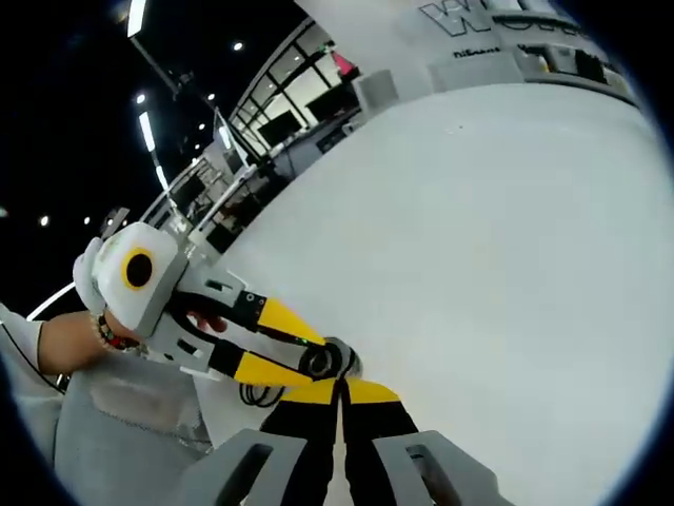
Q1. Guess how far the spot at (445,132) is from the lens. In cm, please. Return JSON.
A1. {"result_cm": 32.8}

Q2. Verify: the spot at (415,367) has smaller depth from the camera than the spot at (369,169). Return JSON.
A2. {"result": true}

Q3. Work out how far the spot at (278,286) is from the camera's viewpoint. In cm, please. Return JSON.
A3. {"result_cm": 27.0}

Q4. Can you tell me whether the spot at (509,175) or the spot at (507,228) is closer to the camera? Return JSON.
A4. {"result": "spot at (507,228)"}

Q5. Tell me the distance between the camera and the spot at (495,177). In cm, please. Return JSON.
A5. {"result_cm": 18.4}

